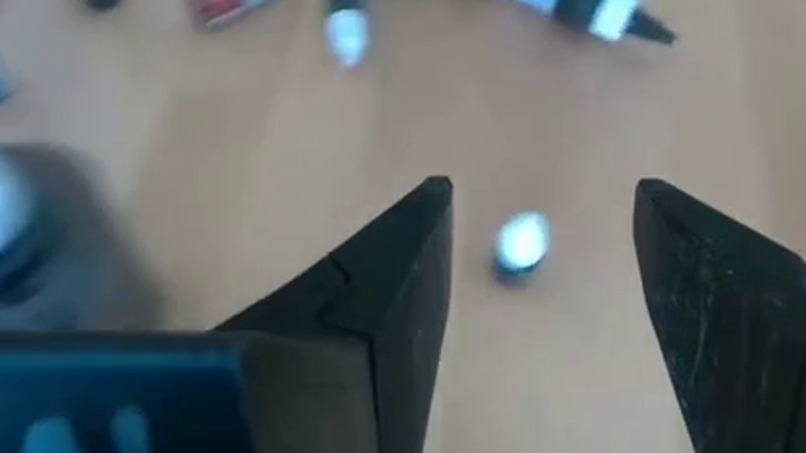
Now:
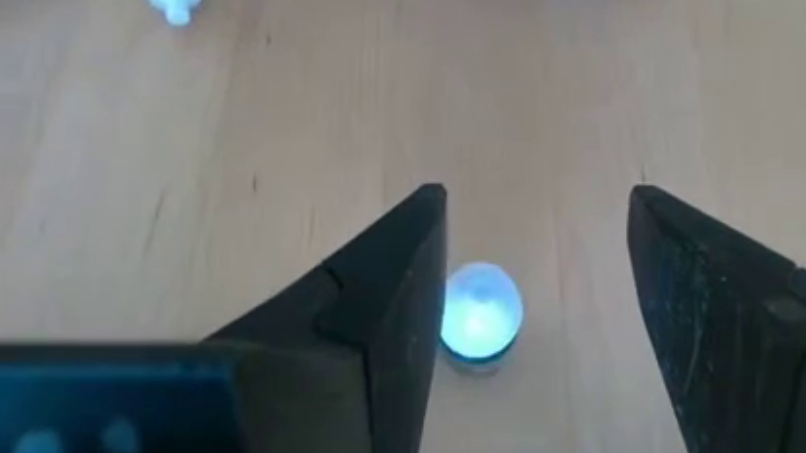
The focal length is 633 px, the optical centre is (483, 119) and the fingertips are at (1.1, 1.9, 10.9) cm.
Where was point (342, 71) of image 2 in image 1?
[446, 104]
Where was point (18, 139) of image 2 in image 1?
[252, 126]
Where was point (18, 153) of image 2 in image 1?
[252, 134]
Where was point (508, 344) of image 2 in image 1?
[539, 260]
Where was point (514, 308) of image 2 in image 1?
[544, 237]
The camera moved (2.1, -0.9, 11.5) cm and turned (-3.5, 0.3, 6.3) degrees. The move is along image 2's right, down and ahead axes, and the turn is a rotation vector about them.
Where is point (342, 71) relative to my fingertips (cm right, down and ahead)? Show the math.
In image 1: (446, 104)
Lens distortion: small
Without the rotation = (446, 104) rotated by (3.5, -0.3, -6.3) degrees = (439, 70)
Shift in x = 439 - 342 = 97 px
Pixels from centre = 439 - 483 = -44 px
Depth = (focal length · move right - pixels from centre · move ahead) / shift = (633 · 2.1 - (-44) · 11.5) / 97 = (1329.3 - (-506)) / 97 = 1835.3 / 97 = 18.9 cm
Right of the camera = (x - centre x) · depth / focal length = (342 - 483) · 18.9 / 633 = -4.2 cm
Down from the camera = (y - centre y) · depth / focal length = (71 - 119) · 18.9 / 633 = -1.4 cm
Offset = (right, down, depth) - fingertips = (-4.2, -1.4, 18.9) - (1.1, 1.9, 10.9) = (-5.3, -3.3, 8.0) cm
Is that point where the fingertips would close? no
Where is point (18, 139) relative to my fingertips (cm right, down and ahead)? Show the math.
In image 1: (252, 126)
Lens distortion: small
Without the rotation = (252, 126) rotated by (3.5, -0.3, -6.3) degrees = (248, 113)
Shift in x = 248 - 18 = 230 px
Pixels from centre = 248 - 483 = -235 px
Depth = (focal length · move right - pixels from centre · move ahead) / shift = (633 · 2.1 - (-235) · 11.5) / 230 = (1329.3 - (-2702.5)) / 230 = 4031.8 / 230 = 17.5 cm
Right of the camera ≈ -13.0 cm
Down from the camera ≈ 0.6 cm
Offset = (right, down, depth) - fingertips = (-13.0, 0.6, 17.5) - (1.1, 1.9, 10.9) = (-14.1, -1.3, 6.6) cm
Is that point where the fingertips would close? no
